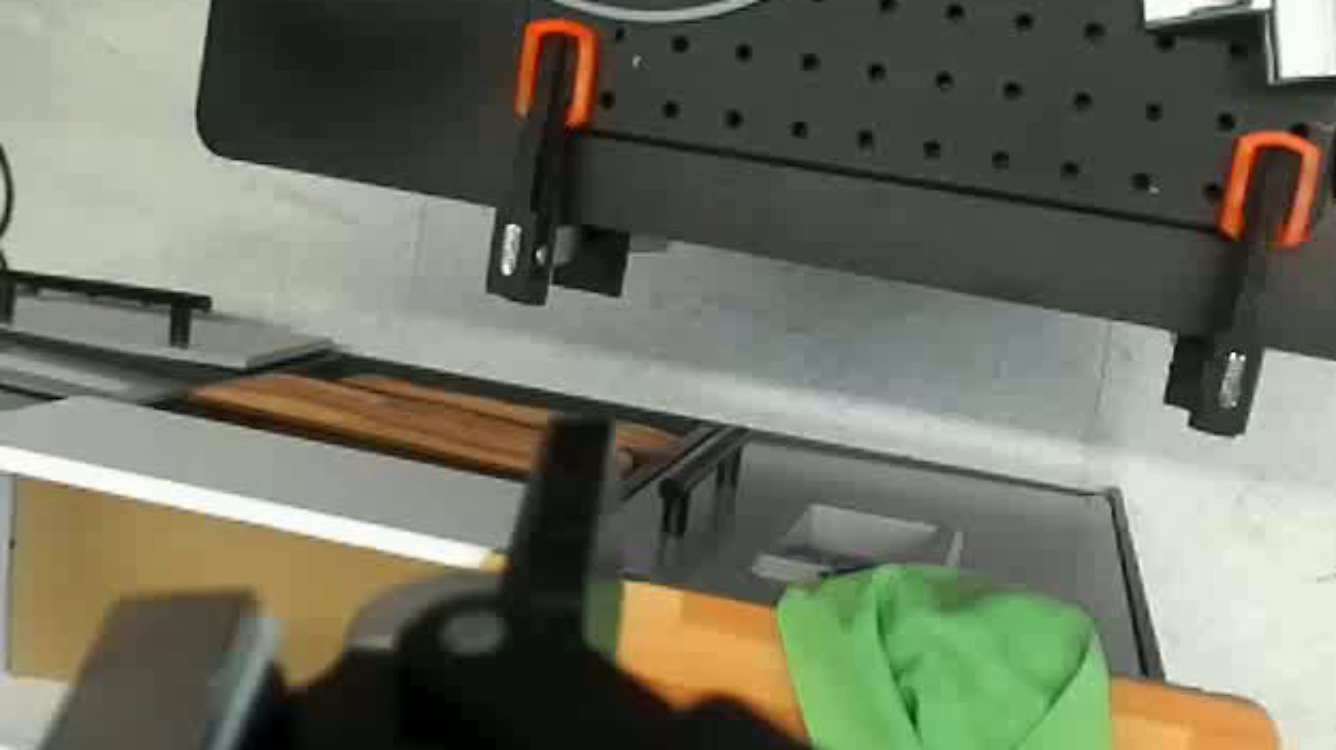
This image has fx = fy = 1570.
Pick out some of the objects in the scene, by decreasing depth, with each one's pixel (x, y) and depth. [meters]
- black orange clamp: [535, 244]; 0.598 m
- black orange clamp: [1268, 208]; 0.550 m

